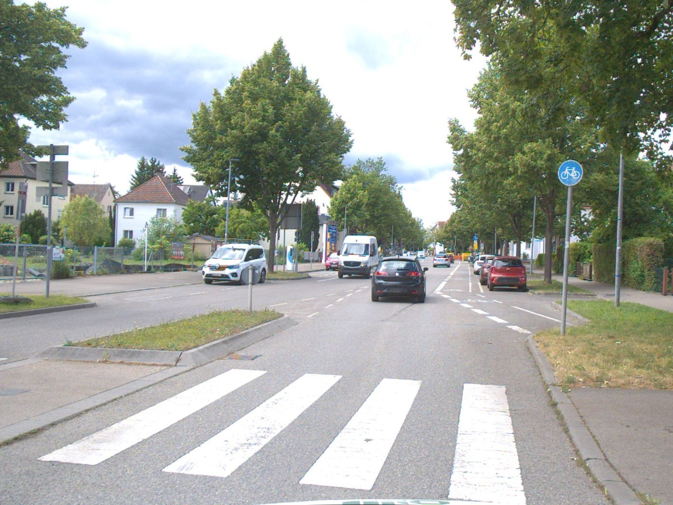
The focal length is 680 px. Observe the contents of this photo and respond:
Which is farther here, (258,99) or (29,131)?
(258,99)

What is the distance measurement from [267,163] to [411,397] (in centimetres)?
2973

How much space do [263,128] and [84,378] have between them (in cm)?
2865

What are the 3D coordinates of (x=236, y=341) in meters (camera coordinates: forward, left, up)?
(10.91, 1.59, -1.35)

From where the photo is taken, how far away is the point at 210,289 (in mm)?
27543

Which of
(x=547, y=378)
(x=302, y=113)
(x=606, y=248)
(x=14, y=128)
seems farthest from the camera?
(x=302, y=113)

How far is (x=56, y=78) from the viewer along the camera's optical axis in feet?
52.0

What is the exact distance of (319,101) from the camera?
3843 cm

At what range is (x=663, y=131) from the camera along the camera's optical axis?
15265 mm

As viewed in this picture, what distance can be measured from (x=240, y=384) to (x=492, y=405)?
2.88 metres

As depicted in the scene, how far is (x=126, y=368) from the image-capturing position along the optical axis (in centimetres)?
889

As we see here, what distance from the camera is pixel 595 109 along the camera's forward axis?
48.8 feet

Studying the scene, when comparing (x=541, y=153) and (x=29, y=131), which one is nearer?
(x=29, y=131)

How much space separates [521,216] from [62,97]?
42.0 meters

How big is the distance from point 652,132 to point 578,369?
30.6ft

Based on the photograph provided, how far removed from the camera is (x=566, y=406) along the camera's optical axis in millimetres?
6861

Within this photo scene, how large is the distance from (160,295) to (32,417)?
58.9 feet

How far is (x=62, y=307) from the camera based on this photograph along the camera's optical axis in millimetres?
17182

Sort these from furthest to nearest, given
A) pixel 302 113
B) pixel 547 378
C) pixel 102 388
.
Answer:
pixel 302 113 → pixel 547 378 → pixel 102 388

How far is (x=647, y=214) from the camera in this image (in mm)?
33169

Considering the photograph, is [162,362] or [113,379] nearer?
[113,379]

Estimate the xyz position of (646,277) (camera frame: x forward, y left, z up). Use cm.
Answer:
(2738, -1271, -98)

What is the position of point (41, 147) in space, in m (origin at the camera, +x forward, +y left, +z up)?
(18.92, 8.09, 2.74)
